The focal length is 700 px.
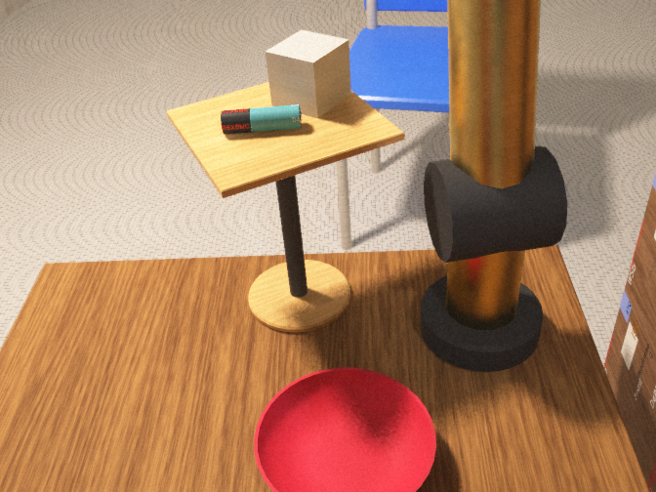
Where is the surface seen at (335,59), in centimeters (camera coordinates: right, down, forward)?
(0.6, -16.8, 63.3)

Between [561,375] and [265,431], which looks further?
[561,375]

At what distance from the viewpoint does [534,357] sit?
69.4 centimetres

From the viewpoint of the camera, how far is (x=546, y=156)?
601 millimetres

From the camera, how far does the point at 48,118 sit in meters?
2.63

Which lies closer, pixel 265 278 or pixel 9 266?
pixel 265 278

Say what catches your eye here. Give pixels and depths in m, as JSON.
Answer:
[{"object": "bowl", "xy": [345, 434], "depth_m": 0.631}, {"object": "block", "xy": [309, 72], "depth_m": 0.616}, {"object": "battery", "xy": [261, 119], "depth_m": 0.616}]

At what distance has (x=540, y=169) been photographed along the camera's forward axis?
0.59 m

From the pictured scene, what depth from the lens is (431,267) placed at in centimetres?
80.6

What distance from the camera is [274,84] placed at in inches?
25.59

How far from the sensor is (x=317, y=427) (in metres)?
0.64

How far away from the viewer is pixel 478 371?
0.68 m

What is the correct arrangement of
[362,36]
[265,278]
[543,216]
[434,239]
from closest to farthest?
[543,216] → [434,239] → [265,278] → [362,36]

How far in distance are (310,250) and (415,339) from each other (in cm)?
119.8

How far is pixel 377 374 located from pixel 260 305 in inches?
6.95

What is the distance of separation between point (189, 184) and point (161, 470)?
1665 millimetres

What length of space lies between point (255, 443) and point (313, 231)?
1.40m

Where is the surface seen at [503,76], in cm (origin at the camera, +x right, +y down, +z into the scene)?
(13.3, -12.8, 54.1)
